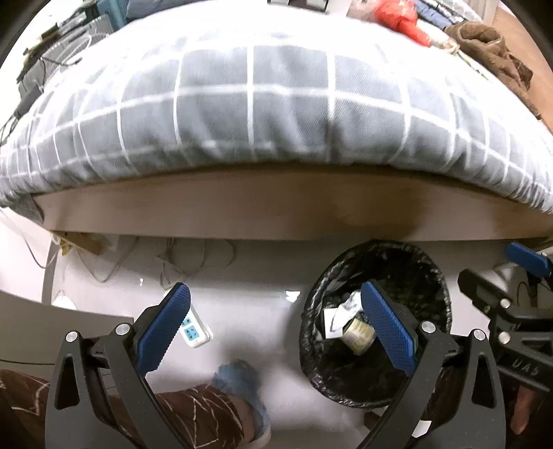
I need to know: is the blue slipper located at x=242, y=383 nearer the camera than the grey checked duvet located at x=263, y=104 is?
no
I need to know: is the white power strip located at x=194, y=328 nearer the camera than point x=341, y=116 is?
no
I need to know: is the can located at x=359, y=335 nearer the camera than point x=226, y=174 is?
no
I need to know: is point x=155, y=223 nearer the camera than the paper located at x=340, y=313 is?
yes
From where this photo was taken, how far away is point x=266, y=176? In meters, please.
Close to 0.177 meters.
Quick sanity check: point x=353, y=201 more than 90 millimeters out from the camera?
yes
